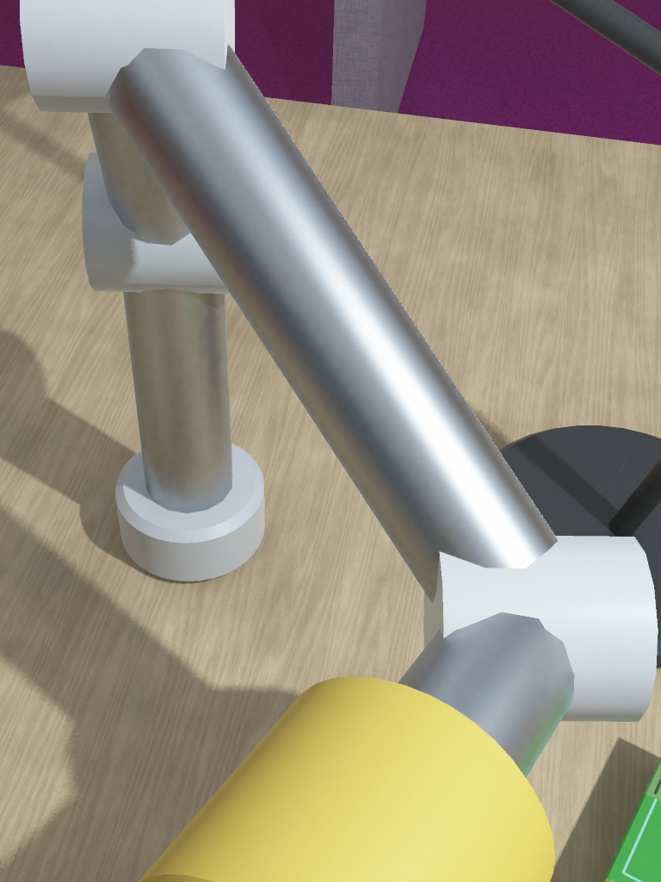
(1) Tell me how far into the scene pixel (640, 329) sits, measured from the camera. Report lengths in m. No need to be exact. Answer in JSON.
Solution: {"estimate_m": 0.71}
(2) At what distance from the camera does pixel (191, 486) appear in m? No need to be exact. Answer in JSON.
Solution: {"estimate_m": 0.54}
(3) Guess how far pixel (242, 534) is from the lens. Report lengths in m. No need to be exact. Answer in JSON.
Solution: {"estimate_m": 0.56}
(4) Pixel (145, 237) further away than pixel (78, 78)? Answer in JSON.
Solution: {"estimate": true}
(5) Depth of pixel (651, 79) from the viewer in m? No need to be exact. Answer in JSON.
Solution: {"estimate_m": 2.71}
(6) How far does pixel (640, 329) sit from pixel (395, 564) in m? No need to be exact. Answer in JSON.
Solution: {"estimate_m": 0.24}
